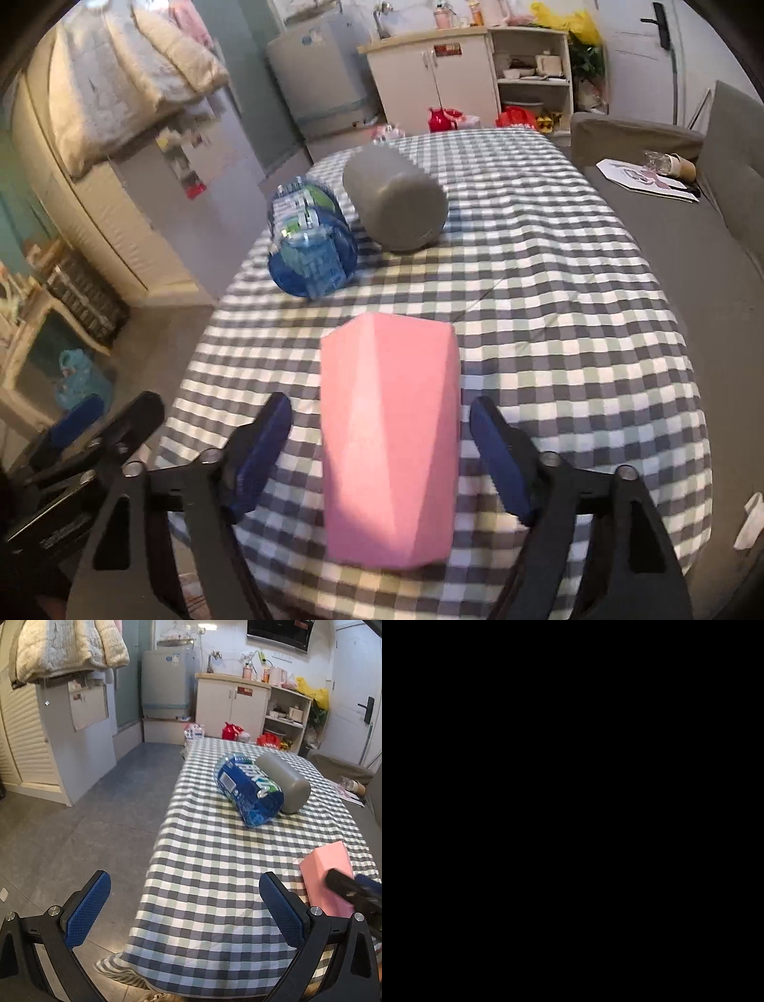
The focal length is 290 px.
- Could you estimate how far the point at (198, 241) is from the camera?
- about 41.4 inches
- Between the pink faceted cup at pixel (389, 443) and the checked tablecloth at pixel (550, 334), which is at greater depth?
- the checked tablecloth
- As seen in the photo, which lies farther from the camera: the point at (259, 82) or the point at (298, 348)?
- the point at (259, 82)
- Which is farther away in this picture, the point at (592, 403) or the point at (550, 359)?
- the point at (550, 359)
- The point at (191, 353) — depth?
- about 41.6 inches
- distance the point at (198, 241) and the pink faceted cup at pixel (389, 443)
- about 51.0 inches
